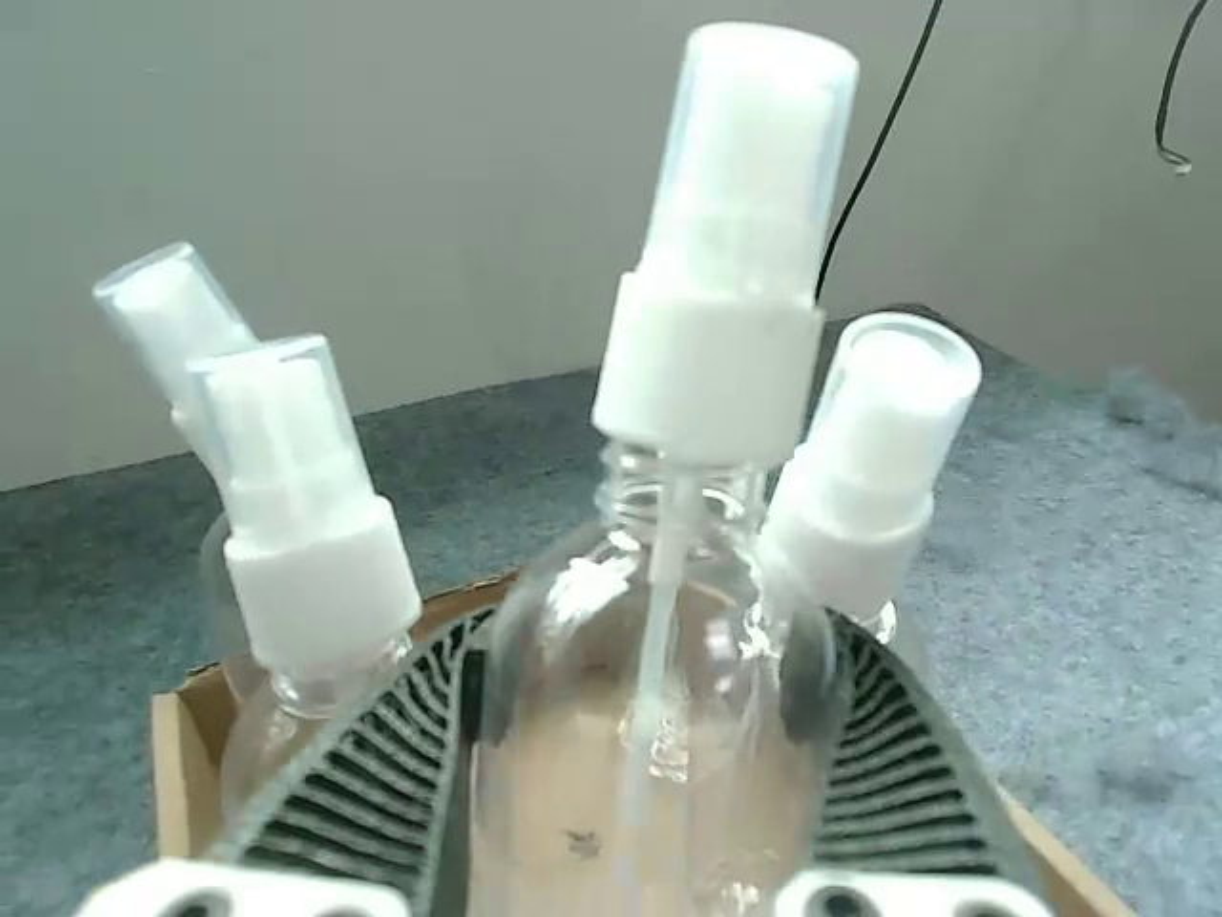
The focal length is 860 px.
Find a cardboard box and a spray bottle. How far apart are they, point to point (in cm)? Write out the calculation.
Cardboard box: at (193, 717), depth ≈ 21.3 cm
Spray bottle: at (316, 554), depth ≈ 11.2 cm
Difference across the image ≈ 8.5 cm
Depth difference = 21.3 - 11.2 = 10.1 cm
Total distance = √(difference across the image² + depth difference²) = √(8.5² + 10.1²) = 13.2 cm
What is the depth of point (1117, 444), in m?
0.40
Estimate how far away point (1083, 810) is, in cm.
22.7
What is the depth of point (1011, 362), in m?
0.48
